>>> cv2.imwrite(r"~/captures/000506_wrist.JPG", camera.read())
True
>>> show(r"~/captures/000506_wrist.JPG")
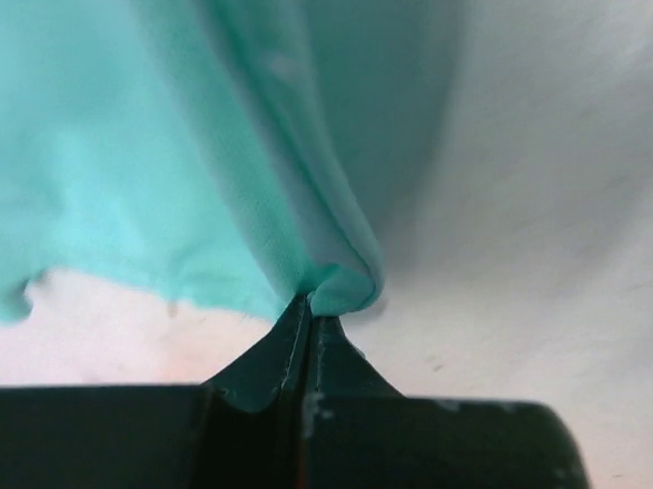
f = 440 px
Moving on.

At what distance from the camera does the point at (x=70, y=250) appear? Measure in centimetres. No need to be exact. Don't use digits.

Twenty-one centimetres.

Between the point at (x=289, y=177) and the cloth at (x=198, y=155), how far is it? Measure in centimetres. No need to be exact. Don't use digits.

Three centimetres.

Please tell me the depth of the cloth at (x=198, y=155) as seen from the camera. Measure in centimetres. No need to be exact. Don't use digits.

Fifteen centimetres.

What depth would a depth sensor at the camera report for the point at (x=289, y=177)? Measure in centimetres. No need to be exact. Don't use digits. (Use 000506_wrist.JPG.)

Fourteen centimetres.

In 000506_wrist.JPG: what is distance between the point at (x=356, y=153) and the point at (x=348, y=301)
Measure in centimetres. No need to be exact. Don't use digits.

Six centimetres.

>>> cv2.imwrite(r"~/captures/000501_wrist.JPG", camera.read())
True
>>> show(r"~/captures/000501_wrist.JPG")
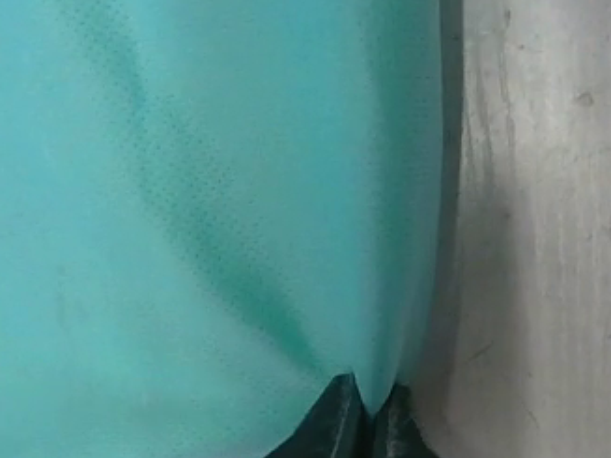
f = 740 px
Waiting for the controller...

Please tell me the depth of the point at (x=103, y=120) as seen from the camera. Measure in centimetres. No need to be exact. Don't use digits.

Sixteen centimetres.

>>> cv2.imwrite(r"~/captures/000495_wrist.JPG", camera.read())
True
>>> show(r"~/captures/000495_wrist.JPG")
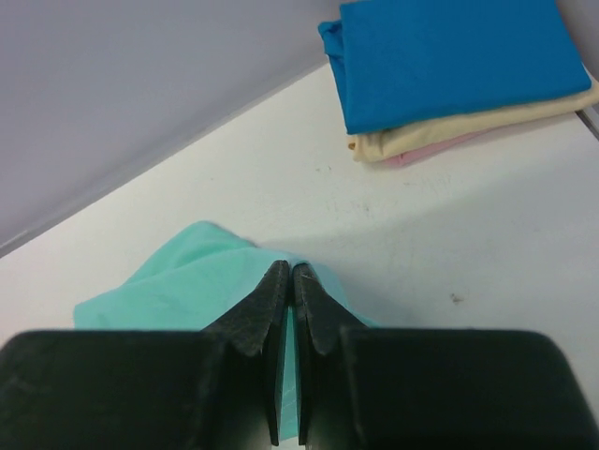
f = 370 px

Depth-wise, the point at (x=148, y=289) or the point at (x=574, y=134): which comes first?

The point at (x=574, y=134).

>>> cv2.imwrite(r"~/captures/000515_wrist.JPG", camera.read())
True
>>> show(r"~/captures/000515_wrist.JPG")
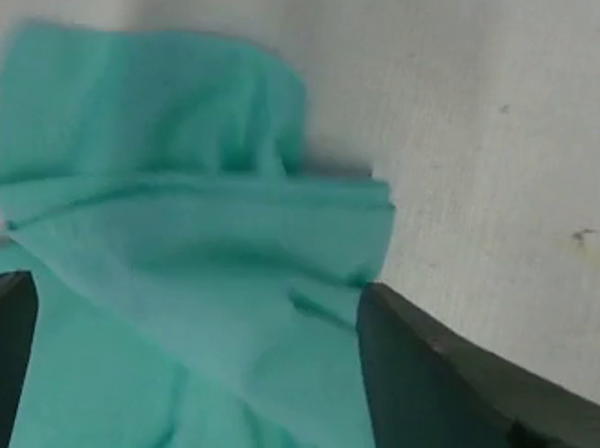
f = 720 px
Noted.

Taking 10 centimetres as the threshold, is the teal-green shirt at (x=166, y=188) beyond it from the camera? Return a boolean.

True

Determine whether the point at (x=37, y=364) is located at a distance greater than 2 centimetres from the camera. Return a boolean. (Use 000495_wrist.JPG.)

True

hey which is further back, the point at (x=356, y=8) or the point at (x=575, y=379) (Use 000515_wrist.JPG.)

The point at (x=575, y=379).

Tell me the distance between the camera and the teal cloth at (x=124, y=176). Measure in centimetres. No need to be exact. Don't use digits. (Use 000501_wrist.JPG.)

Sixteen centimetres.

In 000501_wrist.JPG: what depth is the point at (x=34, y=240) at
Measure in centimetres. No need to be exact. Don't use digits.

Seventeen centimetres.

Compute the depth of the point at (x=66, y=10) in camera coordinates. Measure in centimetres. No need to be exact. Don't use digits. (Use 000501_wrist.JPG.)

Fifteen centimetres.

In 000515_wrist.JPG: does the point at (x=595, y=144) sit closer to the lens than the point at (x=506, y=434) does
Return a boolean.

False

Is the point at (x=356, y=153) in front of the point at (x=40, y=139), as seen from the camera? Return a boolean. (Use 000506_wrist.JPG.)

True

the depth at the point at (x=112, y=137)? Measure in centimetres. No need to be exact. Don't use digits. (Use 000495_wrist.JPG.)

Sixty-two centimetres.

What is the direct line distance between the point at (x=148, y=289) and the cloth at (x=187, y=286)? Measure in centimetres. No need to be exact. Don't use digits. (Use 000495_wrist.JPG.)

Seven centimetres.

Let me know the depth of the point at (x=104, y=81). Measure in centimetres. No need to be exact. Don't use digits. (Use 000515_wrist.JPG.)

Twenty-six centimetres.

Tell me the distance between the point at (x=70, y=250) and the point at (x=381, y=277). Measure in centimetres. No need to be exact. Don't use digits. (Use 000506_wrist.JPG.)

Sixteen centimetres.

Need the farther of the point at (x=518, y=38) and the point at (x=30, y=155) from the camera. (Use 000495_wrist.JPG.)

The point at (x=30, y=155).

